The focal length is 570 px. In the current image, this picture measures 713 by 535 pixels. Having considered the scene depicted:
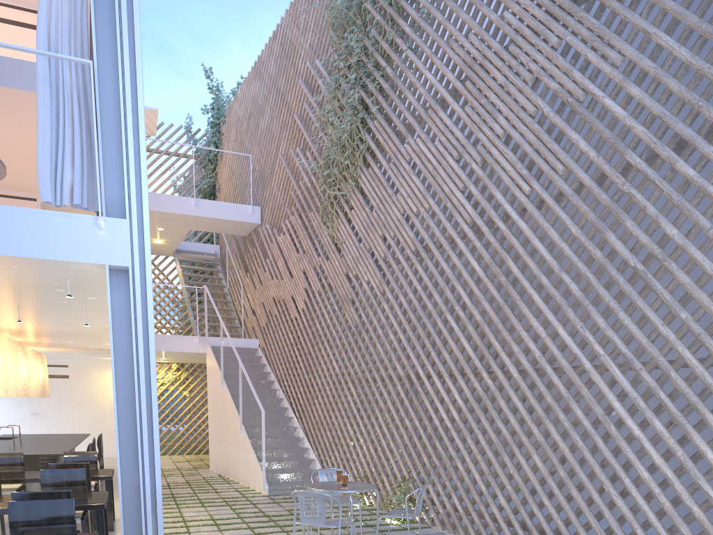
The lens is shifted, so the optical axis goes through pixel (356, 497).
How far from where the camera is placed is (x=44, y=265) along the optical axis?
212cm

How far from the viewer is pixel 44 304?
302 centimetres

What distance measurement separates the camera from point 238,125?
21.3 feet

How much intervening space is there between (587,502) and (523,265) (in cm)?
118

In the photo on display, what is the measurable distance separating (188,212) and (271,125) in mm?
1161

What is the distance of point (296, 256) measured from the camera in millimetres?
5072

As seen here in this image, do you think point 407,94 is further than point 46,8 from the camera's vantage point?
Yes

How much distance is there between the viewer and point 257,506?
4064mm

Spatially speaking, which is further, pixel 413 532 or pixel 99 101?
pixel 413 532

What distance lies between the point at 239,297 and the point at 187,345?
116 centimetres

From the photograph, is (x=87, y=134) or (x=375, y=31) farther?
(x=375, y=31)

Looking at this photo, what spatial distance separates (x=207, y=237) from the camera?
7.54 m

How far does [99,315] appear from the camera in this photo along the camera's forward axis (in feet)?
11.2

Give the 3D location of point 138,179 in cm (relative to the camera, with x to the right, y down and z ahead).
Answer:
(-81, -118, 212)

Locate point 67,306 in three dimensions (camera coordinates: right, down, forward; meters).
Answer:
(-1.54, -1.02, 3.06)

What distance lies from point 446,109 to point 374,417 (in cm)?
186

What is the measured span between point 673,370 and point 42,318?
345cm

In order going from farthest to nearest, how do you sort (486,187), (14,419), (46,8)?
(14,419), (486,187), (46,8)

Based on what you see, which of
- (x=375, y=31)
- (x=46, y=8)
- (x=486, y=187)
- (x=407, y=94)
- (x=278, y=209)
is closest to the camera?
(x=46, y=8)

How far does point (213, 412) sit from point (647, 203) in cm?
452

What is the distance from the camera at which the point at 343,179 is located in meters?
4.14

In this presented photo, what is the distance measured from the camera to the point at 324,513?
250 cm

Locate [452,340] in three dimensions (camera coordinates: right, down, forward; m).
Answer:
(0.54, -0.88, 3.21)
